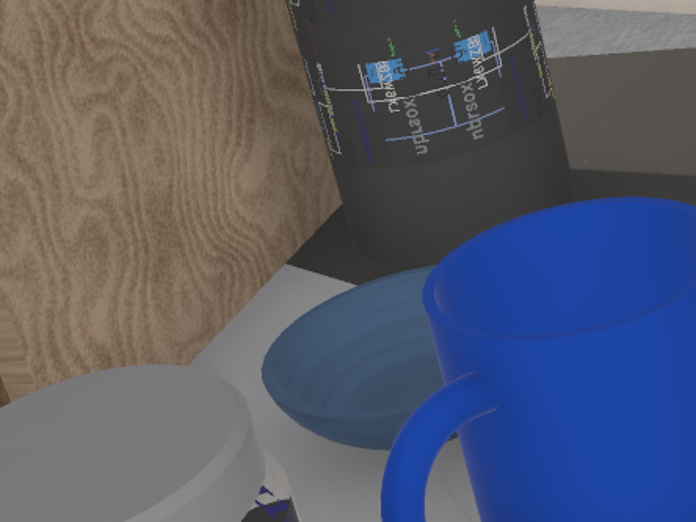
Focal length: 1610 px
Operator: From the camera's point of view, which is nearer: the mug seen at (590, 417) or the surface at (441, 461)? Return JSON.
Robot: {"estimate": "mug seen at (590, 417)"}
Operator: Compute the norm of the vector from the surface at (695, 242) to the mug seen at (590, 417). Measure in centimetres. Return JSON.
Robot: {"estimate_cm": 6.2}
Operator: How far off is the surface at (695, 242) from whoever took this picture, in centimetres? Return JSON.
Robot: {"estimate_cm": 39.4}
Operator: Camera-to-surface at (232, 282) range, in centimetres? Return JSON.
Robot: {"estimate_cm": 59.2}
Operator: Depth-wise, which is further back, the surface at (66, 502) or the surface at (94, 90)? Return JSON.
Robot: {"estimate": "surface at (94, 90)"}
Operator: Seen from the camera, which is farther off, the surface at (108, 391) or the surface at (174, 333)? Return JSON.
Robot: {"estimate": "surface at (174, 333)"}
